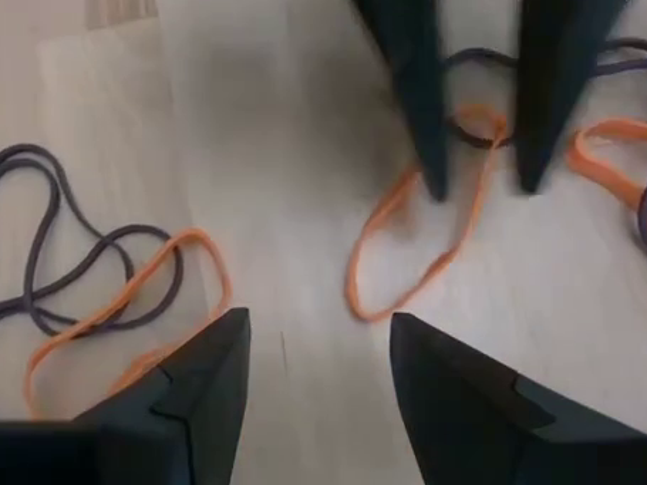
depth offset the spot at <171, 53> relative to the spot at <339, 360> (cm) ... 2.6
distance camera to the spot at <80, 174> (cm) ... 14.8
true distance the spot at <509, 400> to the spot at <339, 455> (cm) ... 7.4
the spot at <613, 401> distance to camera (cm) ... 13.4
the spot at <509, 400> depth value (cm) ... 6.8
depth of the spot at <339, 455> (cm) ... 12.8
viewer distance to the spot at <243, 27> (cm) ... 16.4
